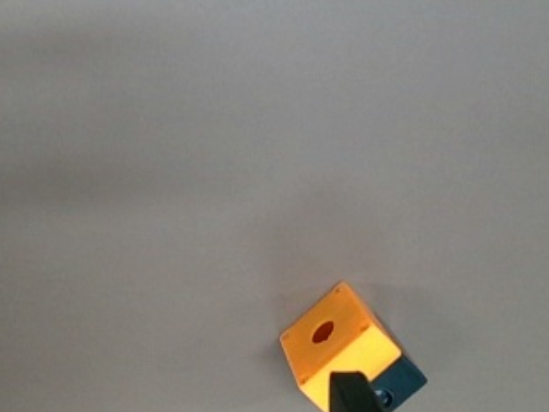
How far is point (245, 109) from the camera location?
1.693 feet

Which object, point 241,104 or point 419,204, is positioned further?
point 419,204

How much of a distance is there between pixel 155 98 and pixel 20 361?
24.0 cm

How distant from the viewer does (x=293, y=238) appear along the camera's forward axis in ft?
1.827

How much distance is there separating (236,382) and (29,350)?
171 mm

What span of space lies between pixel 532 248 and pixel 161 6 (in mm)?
357

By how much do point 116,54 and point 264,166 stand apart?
0.141 meters

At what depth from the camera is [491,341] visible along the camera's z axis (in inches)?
24.46

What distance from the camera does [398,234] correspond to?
1.880 feet

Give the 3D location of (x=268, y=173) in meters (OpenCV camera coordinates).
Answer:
(-0.006, -0.025, 0.536)

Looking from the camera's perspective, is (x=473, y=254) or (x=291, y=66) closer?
(x=291, y=66)

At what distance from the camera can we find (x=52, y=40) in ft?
1.547

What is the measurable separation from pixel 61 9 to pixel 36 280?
211 millimetres

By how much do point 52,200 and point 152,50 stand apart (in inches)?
5.39

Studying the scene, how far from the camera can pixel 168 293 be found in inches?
21.75

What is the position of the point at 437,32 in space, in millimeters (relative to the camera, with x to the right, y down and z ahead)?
(120, -130, 526)

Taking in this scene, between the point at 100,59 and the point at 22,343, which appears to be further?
the point at 22,343

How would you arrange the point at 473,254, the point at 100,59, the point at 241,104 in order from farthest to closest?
the point at 473,254 → the point at 241,104 → the point at 100,59

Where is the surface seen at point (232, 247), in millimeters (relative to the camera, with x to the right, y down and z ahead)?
(-34, 32, 550)

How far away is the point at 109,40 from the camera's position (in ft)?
1.574

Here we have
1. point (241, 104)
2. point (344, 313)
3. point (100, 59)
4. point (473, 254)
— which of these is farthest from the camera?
point (473, 254)

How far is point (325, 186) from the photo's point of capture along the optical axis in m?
0.548

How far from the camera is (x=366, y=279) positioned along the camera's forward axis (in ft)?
1.905
